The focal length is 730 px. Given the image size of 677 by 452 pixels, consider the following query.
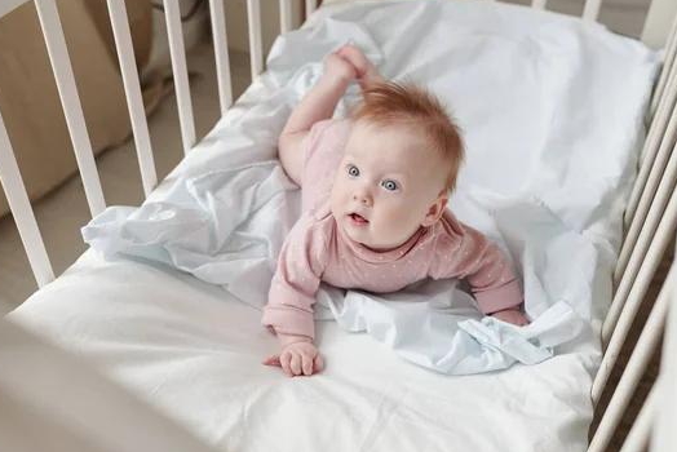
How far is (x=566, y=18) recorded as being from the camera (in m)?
1.36

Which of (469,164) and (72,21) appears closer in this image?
(469,164)

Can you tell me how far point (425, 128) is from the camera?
2.78 feet

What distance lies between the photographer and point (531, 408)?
80cm

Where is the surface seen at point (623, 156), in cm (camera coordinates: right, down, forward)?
(44, -11, 113)

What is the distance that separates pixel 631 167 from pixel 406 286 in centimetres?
43

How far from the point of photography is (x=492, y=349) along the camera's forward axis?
0.87m

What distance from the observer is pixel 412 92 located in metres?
0.88

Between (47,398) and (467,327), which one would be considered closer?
(47,398)

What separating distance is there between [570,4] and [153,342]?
1485 millimetres

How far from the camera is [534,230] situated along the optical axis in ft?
3.42

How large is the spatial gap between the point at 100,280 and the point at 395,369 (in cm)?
37

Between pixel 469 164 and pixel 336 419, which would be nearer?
pixel 336 419

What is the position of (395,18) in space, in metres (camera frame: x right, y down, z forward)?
(0.11, -0.39, 1.40)

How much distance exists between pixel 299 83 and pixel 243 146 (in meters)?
0.21

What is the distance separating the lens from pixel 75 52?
145 centimetres

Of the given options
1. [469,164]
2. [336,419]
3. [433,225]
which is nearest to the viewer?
[336,419]

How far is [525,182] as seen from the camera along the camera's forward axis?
1.14 m

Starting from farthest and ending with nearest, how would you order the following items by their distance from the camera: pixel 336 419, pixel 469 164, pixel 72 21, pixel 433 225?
pixel 72 21, pixel 469 164, pixel 433 225, pixel 336 419

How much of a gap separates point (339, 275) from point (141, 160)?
0.33 meters

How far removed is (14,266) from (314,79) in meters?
0.66

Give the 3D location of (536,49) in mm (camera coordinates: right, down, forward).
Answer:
(358, -318, 1334)

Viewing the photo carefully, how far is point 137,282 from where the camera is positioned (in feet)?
2.93
